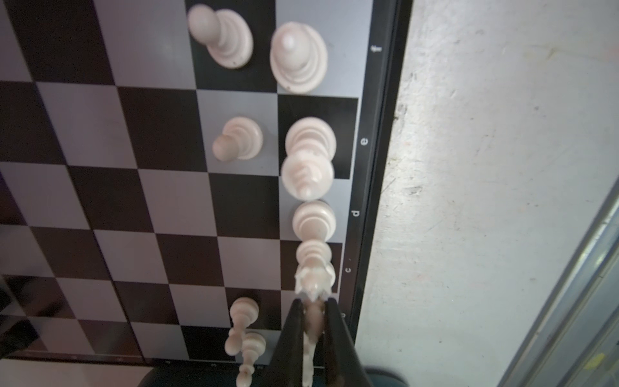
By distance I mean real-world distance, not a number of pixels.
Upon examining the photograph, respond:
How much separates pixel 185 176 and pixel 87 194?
0.165 feet

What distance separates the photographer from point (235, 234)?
0.357 feet

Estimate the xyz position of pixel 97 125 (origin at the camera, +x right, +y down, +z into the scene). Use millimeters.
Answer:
(-90, -26, 91)

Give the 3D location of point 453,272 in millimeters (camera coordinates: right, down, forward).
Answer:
(90, 48, 136)

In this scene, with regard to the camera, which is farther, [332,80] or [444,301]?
[444,301]

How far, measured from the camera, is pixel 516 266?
133 millimetres

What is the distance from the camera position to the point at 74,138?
93 mm

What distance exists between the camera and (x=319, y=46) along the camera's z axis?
0.236ft

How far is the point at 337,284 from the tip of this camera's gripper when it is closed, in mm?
30

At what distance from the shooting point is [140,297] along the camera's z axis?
12.7 cm

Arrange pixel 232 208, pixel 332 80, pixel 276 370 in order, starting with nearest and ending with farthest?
pixel 276 370 < pixel 332 80 < pixel 232 208

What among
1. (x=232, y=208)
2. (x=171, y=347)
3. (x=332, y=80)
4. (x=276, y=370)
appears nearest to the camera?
(x=276, y=370)

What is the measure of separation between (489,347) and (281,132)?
208mm

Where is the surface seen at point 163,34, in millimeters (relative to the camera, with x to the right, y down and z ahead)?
(-53, -53, 78)

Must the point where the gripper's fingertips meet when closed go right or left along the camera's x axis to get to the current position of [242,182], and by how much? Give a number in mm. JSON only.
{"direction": "left", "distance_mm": 30}

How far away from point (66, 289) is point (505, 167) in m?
0.251

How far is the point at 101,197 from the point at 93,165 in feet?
0.049

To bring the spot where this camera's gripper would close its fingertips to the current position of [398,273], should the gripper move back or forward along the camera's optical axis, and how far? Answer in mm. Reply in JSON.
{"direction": "forward", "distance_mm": 43}

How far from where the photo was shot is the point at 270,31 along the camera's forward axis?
77 mm

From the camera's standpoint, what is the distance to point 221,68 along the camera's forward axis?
8.2 cm

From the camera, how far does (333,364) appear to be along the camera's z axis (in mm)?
60

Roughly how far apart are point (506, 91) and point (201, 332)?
0.205m

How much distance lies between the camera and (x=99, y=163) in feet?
0.317

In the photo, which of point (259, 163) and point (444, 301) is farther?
point (444, 301)

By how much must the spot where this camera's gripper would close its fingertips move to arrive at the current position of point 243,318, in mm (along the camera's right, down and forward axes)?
(-37, 15, 26)

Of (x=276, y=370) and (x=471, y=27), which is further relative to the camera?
(x=471, y=27)

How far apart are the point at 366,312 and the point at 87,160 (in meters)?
0.174
